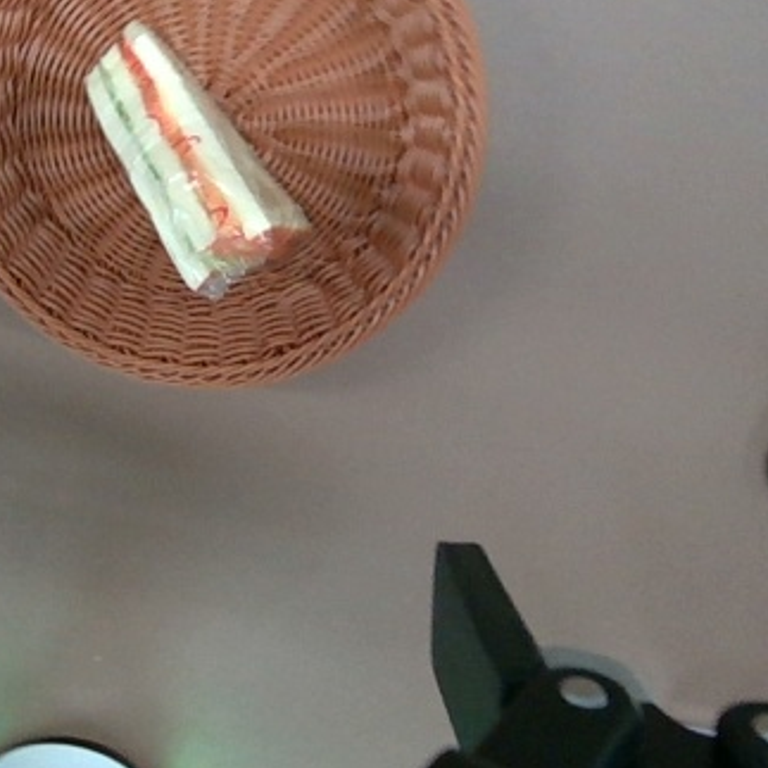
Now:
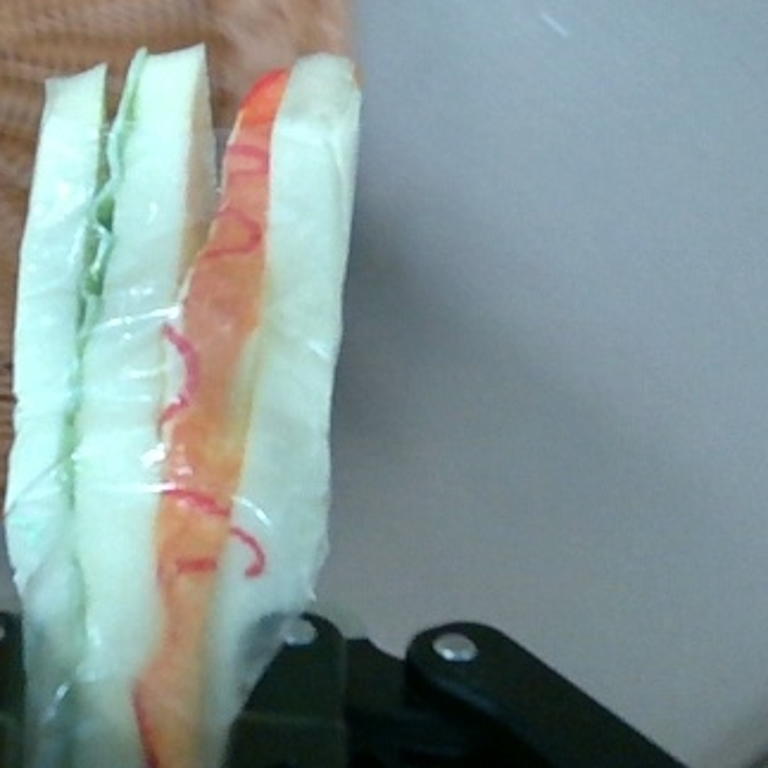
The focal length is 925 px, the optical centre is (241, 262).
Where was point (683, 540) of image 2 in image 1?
[751, 187]
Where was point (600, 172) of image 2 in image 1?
[615, 1]
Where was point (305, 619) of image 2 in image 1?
on the gripper
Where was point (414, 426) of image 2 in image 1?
[568, 191]
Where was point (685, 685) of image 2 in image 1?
out of view
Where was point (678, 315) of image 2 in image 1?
[693, 60]
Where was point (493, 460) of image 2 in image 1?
[621, 190]
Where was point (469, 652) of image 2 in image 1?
on the gripper
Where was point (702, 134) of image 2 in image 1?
out of view
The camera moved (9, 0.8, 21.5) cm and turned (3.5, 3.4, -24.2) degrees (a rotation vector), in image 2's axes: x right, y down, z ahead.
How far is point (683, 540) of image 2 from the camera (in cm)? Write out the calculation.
Match in image 1: (751, 187)
Lens distortion: small
Without the rotation = (751, 187) rotated by (-3.5, -3.4, 24.2) degrees = (660, 442)
Shift in y = 442 - 540 = -98 px
Pixels from centre = 442 - 262 = 180 px
Depth = (focal length * move down - pixels from centre * move ahead) / shift = (925 * 0.8 - 180 * 21.5) / (-98) = (740 - 3870) / (-98) = -3130 / (-98) = 31.9 cm
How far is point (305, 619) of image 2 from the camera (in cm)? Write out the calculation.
Match in image 1: it moves with the camera, so can't triangulate
Depth by eye ≈ 11.9 cm
